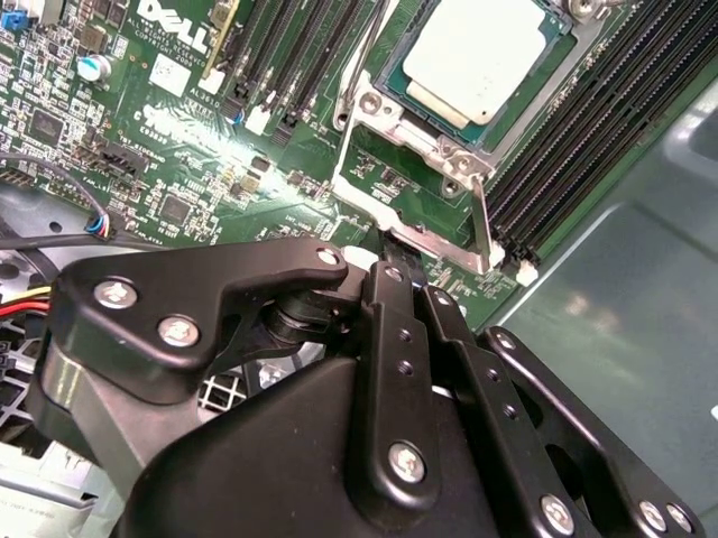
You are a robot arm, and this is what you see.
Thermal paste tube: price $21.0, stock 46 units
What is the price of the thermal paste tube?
$21.0

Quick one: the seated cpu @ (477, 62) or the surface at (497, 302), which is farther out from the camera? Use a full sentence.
Comparing how far the surface at (497, 302) and the seated cpu @ (477, 62) are from the camera, the farther is the surface at (497, 302).

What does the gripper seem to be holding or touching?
Its fingertips seem to be touching the edge of a raised metal frame.

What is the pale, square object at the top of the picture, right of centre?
A CPU

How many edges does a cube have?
12 edges

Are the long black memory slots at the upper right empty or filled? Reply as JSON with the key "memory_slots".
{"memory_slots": "empty"}

